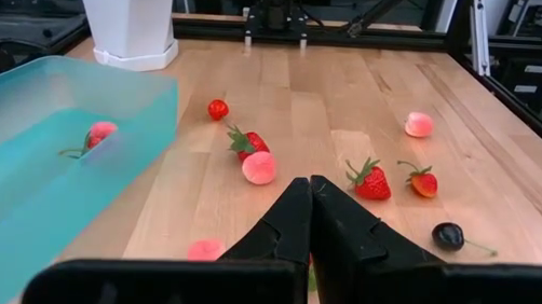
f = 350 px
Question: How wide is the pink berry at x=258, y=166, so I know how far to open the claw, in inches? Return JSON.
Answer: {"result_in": 1.3}

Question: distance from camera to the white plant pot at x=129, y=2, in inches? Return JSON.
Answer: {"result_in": 19.1}

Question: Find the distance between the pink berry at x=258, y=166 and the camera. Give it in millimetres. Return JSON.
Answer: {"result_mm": 343}

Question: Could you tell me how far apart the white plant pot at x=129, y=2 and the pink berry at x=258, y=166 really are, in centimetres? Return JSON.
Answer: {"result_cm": 31.9}

